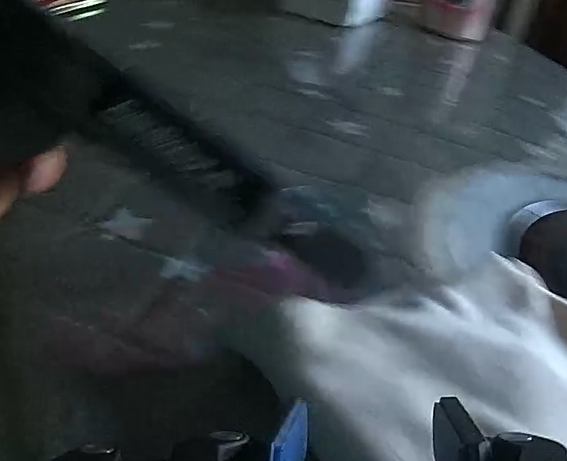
- Which is farther away in this picture, the spot at (452, 78) or the spot at (437, 0)? Answer in a sentence.
- Of the pair the spot at (452, 78) and the spot at (437, 0), the one farther out is the spot at (437, 0).
- Work out which of the spot at (135, 237) and the spot at (499, 133) is closer to the camera. Answer in a sentence.
- Comparing how far the spot at (135, 237) and the spot at (499, 133) are from the camera, the nearer is the spot at (135, 237).
- Can you tell if the spot at (381, 164) is more than 530 mm away from the camera? Write 1 for yes and 0 for no.
- 0
- depth of the spot at (449, 125) relative to the spot at (510, 330), how much more
Answer in a sentence.
- The range offset of the spot at (449, 125) beyond the spot at (510, 330) is 221 mm.
